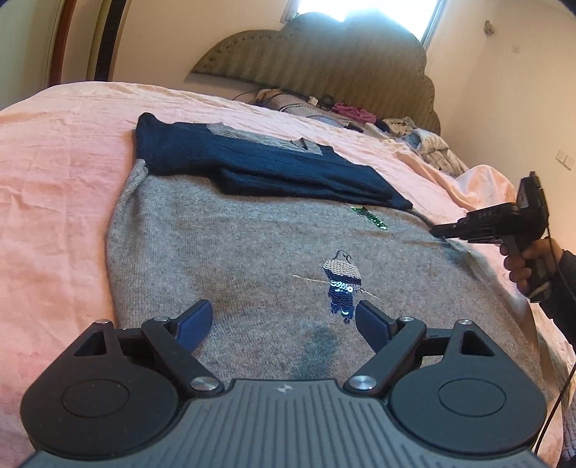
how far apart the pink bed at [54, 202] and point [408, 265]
13.6 inches

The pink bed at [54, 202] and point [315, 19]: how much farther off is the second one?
35.7 inches

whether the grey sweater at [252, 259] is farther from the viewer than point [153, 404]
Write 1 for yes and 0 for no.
1

